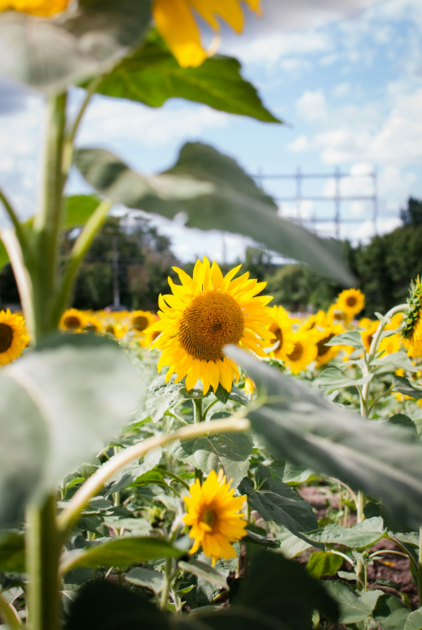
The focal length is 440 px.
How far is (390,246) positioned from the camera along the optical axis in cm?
2677

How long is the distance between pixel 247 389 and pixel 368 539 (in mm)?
478

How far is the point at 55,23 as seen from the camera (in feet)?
1.29

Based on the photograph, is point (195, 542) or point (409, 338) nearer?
point (195, 542)

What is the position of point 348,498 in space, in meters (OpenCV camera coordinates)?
(0.68, 0.91, 2.18)

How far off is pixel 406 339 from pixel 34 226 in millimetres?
1365

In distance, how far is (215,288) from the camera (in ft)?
4.13

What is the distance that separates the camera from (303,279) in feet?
93.8

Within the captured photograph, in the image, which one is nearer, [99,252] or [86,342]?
[86,342]

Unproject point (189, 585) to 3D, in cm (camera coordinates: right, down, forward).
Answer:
(-5, 67, 108)

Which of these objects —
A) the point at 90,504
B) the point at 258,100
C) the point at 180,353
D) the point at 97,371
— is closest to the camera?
the point at 97,371

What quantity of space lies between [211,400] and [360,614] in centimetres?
70

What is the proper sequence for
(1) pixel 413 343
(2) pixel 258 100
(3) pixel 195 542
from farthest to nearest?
(1) pixel 413 343
(3) pixel 195 542
(2) pixel 258 100

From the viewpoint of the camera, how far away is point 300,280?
29.4m

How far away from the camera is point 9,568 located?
0.52 meters

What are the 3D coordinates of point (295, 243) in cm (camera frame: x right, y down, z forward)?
(8, -6, 39)

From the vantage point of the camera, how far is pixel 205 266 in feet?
4.06

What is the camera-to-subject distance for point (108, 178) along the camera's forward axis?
0.42 meters

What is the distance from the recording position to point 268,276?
104ft

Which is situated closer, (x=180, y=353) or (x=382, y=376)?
(x=180, y=353)

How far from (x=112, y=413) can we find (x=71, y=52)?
0.30 m

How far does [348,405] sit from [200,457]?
1544mm

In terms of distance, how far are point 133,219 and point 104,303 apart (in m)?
32.4
